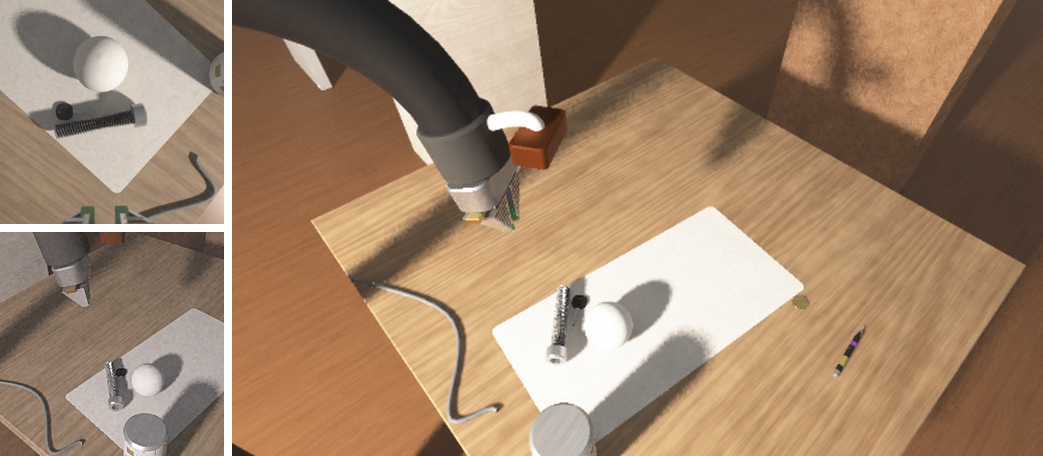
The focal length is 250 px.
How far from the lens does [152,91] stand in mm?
338

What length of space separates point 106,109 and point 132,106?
39mm

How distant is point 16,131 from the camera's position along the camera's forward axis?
32.8cm

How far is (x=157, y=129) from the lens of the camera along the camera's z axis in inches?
13.31

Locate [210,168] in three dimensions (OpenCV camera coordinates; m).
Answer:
(0.136, 0.077, 0.342)

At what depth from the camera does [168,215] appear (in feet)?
1.11

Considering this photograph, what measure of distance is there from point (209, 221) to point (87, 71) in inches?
38.28

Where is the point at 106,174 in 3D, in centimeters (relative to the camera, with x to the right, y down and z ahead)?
(-0.8, 8.5, 33.3)

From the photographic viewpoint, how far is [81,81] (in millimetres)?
290

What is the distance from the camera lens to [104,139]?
0.33 meters

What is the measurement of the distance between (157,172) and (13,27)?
10.92 inches

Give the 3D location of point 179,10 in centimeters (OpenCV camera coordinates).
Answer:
(9.3, -13.9, 34.2)

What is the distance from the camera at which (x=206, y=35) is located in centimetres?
34.3

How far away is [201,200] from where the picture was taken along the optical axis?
335mm

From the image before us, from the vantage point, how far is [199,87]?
0.34 meters
